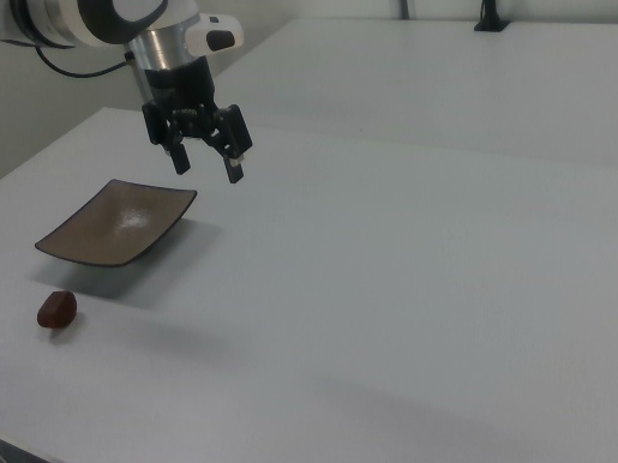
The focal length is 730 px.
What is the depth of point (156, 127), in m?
0.951
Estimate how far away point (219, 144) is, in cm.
90.3
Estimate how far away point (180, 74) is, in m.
0.853
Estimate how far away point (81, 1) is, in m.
0.711
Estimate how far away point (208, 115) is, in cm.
88.8
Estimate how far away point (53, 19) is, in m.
0.736
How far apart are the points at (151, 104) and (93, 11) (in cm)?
23.3
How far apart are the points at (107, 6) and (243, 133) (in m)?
0.240
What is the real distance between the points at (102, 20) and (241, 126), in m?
0.227
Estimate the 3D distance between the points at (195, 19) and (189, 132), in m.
0.150
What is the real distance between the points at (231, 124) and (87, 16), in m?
0.222
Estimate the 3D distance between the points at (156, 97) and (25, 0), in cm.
18.8
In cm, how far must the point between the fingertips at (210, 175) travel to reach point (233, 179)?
5.0
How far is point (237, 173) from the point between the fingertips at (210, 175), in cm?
5.7
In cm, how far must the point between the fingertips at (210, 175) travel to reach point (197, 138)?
6.4
